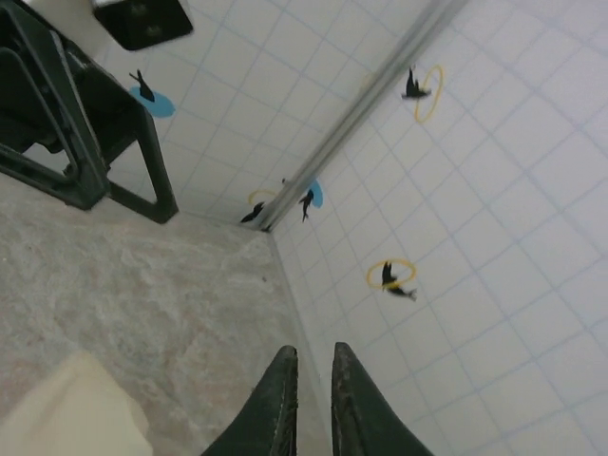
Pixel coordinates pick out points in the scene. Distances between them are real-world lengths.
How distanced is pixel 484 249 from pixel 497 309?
0.089 meters

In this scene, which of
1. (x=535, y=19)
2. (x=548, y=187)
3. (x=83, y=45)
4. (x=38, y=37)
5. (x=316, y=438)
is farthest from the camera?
(x=316, y=438)

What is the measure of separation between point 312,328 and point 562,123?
580mm

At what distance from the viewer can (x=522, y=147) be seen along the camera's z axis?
0.540 meters

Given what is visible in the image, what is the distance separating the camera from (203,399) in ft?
1.857

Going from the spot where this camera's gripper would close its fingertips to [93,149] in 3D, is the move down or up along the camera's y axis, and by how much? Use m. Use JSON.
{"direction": "up", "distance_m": 0.068}

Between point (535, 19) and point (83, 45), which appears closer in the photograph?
point (83, 45)

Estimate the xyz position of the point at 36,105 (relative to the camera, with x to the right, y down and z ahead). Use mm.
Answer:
(-137, -62, 185)

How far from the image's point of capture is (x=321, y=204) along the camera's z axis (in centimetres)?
85.9

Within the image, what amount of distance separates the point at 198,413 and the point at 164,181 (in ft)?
1.438

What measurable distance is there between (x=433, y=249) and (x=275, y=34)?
0.455 meters

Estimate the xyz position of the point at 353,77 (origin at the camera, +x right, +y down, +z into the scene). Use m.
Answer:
(0.093, -0.304, 0.746)

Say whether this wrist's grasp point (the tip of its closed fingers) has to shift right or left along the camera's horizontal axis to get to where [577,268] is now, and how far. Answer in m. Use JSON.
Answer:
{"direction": "right", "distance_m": 0.336}

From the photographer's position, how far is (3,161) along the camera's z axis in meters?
0.147

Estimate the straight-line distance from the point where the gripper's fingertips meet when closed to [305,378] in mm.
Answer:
669

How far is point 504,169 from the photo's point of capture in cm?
55.4

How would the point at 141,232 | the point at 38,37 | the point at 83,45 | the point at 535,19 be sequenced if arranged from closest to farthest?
the point at 38,37 < the point at 83,45 < the point at 535,19 < the point at 141,232

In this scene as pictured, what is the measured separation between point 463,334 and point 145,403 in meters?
0.468

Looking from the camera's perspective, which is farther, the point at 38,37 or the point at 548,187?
the point at 548,187

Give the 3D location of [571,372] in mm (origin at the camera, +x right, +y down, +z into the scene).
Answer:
(320, 175, 445)

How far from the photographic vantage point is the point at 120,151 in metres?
0.241

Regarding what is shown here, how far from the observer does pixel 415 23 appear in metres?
0.689

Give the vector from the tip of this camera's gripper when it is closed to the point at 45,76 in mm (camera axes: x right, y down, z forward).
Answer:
(-106, -95, 50)

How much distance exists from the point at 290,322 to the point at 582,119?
0.608 metres

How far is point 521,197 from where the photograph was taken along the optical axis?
20.81 inches

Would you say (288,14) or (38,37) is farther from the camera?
(288,14)

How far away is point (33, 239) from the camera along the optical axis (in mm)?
570
